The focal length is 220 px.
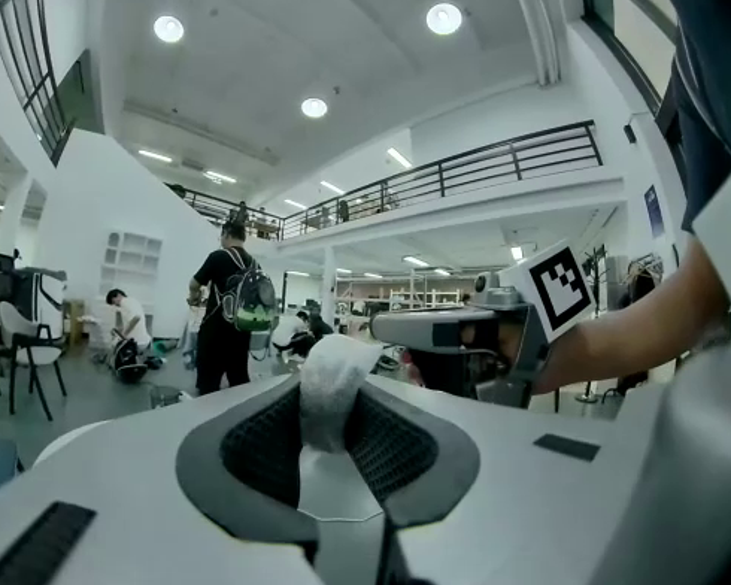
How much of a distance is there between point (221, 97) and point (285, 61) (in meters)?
2.365

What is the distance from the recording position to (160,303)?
11.572 ft

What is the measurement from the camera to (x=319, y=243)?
6539mm

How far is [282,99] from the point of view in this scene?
4870mm

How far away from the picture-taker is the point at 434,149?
4.910 meters

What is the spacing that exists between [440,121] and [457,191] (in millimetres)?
2131

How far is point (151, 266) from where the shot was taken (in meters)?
3.306

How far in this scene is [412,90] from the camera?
15.312 feet

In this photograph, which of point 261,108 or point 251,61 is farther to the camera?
point 261,108

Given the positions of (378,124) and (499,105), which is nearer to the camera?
(499,105)

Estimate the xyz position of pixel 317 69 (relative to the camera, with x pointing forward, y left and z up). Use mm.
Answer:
(4052, 985, 5690)

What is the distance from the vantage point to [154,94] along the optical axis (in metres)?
3.214

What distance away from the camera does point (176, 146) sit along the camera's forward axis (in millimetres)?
5674

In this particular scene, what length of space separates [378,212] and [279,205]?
731.4 cm

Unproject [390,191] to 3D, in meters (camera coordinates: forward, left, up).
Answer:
(5.656, -0.715, 2.642)

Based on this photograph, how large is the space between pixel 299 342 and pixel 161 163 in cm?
965.4
